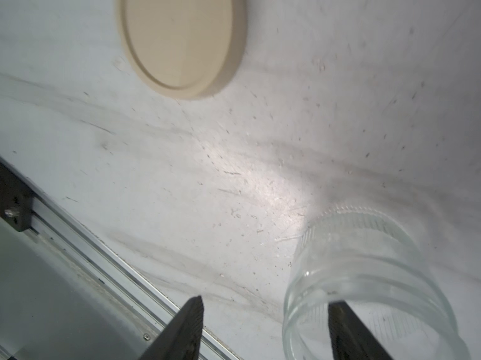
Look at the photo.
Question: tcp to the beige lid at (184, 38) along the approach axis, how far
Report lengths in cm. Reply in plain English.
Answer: Depth-wise, along the approach, the beige lid at (184, 38) lies in front of the fingers by 8.6 centimetres.

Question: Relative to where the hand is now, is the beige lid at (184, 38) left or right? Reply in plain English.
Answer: For alignment with the beige lid at (184, 38), the direction of travel is left.

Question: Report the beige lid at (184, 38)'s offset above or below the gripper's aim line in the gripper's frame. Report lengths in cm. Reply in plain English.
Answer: The gripper's vertical error to the beige lid at (184, 38), expressed in its own frame, is 10.6 centimetres up.

